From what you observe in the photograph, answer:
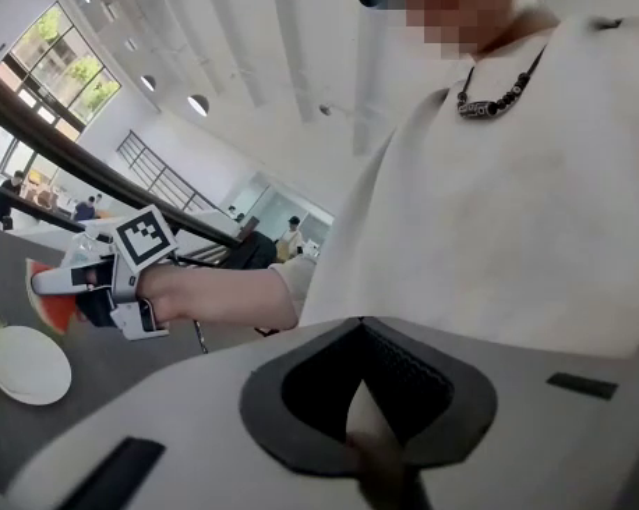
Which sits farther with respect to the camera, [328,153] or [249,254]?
[328,153]

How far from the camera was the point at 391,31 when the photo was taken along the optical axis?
143.3 cm

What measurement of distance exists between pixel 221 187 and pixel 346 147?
3.01m

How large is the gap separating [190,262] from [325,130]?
404.0 cm

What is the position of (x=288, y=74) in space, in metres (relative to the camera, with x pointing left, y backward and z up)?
(0.719, -2.995, 3.200)

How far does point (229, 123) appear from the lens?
4667mm

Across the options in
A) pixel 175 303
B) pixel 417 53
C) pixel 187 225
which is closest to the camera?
pixel 175 303

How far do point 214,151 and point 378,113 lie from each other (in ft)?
13.47

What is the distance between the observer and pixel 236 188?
459.0 cm

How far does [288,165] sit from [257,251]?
3750mm

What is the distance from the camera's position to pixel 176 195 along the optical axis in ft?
14.88

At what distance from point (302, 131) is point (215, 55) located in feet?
8.80

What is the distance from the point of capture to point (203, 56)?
3.37 m

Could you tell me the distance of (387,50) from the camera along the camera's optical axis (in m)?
1.70

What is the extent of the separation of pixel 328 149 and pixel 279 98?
1.60 metres

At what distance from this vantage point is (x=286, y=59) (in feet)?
8.52

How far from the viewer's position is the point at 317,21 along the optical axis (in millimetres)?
1830

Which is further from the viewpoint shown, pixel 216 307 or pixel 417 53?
pixel 417 53

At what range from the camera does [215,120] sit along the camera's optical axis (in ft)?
15.43

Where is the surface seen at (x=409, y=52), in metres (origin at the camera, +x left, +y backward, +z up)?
(-0.935, -1.548, 2.285)

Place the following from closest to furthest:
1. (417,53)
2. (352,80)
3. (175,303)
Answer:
(175,303) → (417,53) → (352,80)

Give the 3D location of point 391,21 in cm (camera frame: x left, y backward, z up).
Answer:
(-65.9, -132.5, 250.3)

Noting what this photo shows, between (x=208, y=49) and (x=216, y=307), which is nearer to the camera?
(x=216, y=307)
